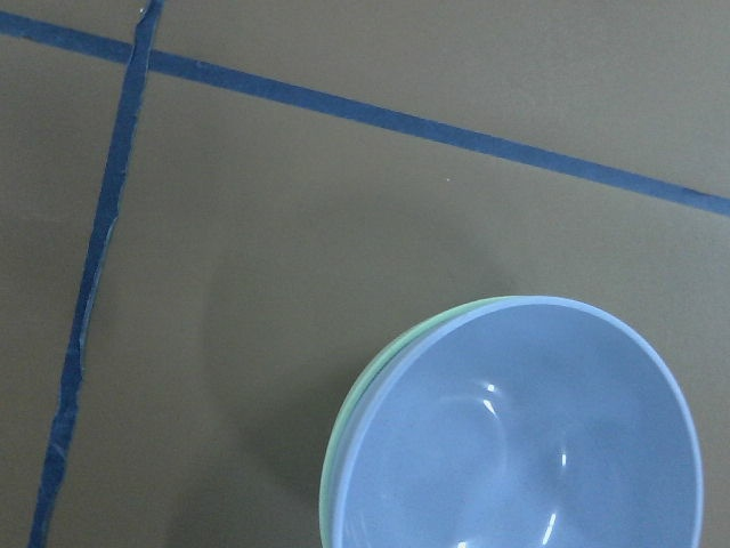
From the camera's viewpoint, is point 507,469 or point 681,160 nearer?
point 507,469

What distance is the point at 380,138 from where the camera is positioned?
26.3cm

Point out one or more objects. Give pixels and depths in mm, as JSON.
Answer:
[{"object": "green bowl", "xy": [351, 402], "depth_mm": 218}, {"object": "blue bowl", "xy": [519, 446], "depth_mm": 257}]

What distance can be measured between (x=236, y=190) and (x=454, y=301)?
0.397ft

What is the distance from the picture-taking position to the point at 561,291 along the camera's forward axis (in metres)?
0.282

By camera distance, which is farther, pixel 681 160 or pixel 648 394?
pixel 681 160

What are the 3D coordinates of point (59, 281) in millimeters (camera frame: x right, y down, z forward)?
(-137, 2, 237)

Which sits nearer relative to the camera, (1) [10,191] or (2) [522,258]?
(1) [10,191]

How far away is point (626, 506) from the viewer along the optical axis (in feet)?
0.805

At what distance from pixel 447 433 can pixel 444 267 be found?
0.081 metres

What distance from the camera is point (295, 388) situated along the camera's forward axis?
10.07 inches

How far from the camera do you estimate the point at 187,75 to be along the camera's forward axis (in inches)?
9.71

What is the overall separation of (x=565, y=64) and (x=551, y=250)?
99 mm

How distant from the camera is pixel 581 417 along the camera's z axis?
0.248 m

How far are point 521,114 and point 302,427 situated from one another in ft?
0.638

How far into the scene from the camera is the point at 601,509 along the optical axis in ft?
0.818

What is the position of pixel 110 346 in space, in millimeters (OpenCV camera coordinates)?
(-116, 32, 240)

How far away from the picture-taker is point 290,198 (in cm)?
25.5
